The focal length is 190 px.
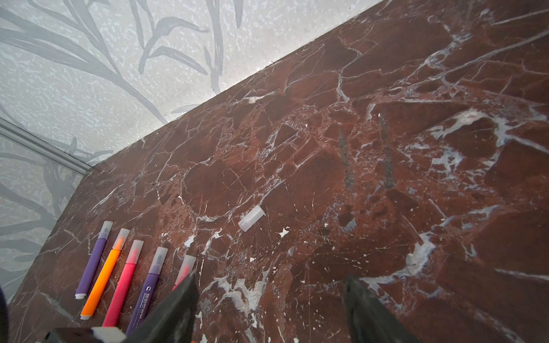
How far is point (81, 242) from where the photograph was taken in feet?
1.465

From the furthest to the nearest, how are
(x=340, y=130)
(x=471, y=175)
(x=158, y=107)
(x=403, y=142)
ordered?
(x=158, y=107), (x=340, y=130), (x=403, y=142), (x=471, y=175)

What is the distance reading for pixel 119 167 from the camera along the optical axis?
1.852ft

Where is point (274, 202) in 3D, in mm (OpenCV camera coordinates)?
(9, 38, 267)

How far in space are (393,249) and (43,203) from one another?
0.920m

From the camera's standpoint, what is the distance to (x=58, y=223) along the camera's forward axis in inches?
22.02

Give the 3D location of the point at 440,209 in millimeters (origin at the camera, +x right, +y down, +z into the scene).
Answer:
(163, 33, 181)

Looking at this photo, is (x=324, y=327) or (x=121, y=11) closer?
(x=324, y=327)

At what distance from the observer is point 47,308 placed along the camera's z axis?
37.8 centimetres

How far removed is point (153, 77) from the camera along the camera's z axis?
51.1cm

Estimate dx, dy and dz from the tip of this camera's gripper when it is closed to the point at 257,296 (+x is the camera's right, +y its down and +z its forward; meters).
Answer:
(-0.013, 0.078, 0.119)

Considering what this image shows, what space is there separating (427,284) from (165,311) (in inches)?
7.73

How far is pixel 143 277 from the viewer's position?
1.006 ft

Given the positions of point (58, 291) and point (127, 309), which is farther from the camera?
point (58, 291)

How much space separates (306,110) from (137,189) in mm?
413

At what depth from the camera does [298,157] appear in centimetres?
28.7

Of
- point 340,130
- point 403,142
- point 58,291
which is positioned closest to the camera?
point 403,142

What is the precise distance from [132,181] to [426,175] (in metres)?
0.582

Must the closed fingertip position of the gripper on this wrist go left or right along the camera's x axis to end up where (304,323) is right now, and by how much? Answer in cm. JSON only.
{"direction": "right", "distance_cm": 3.4}

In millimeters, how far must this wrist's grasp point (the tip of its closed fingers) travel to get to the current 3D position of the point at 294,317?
128

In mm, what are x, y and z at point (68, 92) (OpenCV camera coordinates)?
(-540, -204, 520)

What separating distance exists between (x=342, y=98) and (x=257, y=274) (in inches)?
10.68

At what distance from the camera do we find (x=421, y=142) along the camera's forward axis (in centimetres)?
22.0

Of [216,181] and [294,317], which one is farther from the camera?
[216,181]

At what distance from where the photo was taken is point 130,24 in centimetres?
42.7

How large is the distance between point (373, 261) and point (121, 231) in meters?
0.427

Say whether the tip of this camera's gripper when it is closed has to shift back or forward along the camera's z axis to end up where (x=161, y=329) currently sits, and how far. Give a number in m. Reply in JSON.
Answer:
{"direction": "back", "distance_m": 0.030}
